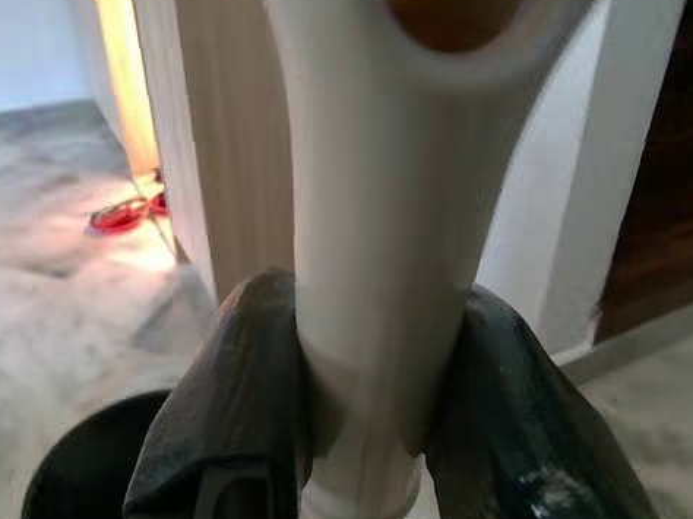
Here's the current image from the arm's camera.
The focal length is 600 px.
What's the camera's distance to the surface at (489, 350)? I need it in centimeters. 7.1 centimetres
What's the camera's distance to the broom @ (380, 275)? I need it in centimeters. 6.4 centimetres
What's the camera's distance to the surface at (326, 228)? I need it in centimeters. 6.3 centimetres
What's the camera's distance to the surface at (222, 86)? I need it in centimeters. 102.4 centimetres
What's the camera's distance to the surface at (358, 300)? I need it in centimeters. 6.7 centimetres
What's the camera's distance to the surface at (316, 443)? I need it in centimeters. 8.4 centimetres
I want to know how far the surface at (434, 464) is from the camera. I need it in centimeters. 8.2 centimetres
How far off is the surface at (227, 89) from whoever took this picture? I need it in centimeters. 103.1 centimetres
